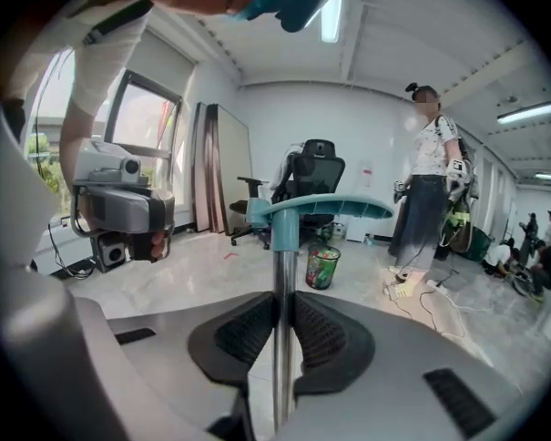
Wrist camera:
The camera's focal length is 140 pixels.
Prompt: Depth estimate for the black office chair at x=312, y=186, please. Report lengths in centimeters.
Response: 140.4 cm

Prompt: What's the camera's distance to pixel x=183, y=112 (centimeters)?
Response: 153.2 cm

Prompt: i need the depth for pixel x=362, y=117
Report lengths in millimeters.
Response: 1893 mm

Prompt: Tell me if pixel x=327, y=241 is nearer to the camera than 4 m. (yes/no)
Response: yes

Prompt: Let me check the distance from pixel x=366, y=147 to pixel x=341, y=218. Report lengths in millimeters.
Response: 1357 mm

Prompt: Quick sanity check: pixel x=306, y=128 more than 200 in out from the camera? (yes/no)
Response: no

